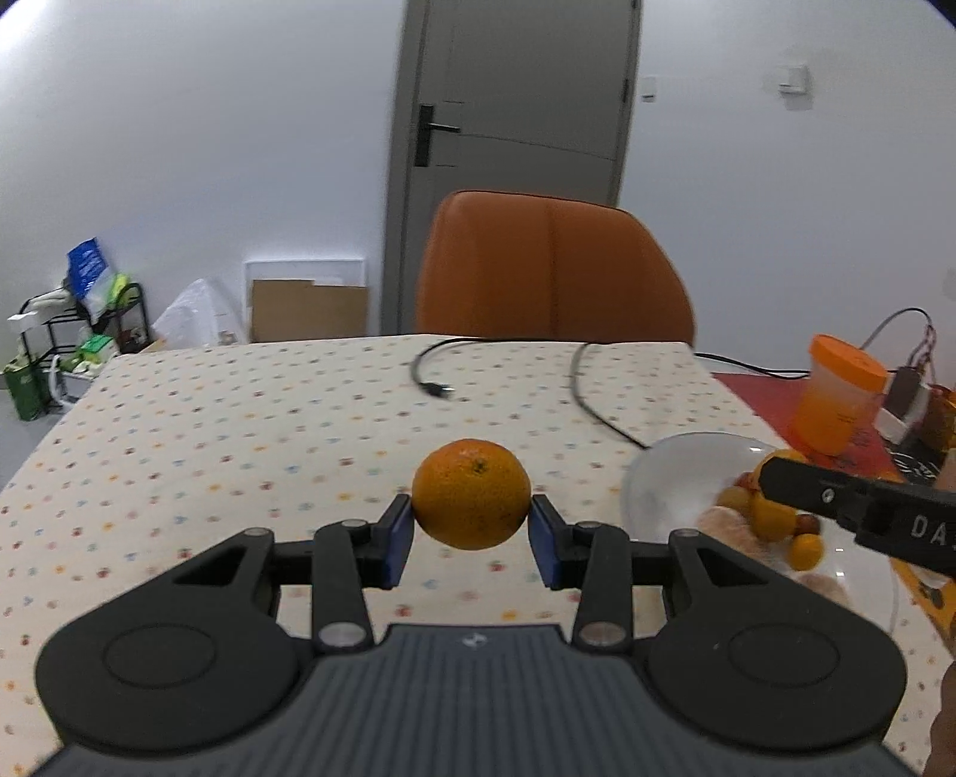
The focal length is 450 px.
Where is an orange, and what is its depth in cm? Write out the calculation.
Pixel: (469, 486)
Edge pixels: (411, 494), (530, 494)
Size in the image = 530 - 411 = 119 px
Real size ≈ 3.9 cm
Distance = focal length × real size / size in the image = 450 × 3.9 / 119 = 14.7 cm
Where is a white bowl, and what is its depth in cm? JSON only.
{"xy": [672, 481], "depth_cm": 26.8}
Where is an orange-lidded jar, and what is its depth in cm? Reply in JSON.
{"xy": [844, 387], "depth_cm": 32.8}
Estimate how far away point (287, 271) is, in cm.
147.1
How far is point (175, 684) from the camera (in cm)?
4.0
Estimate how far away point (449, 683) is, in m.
0.05
